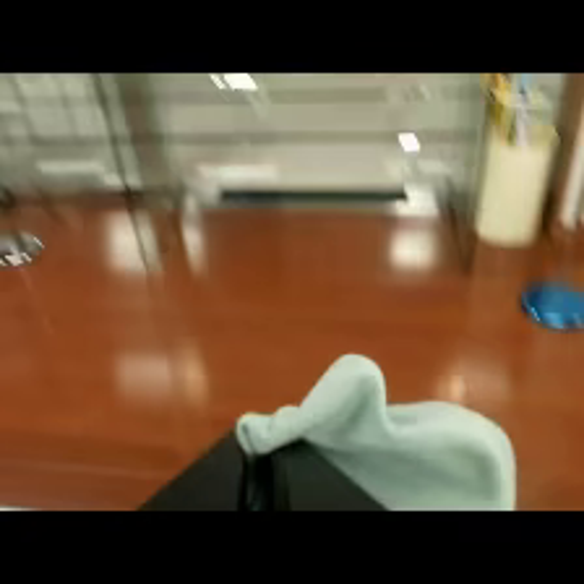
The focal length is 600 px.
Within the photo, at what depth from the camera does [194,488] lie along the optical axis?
0.464 ft
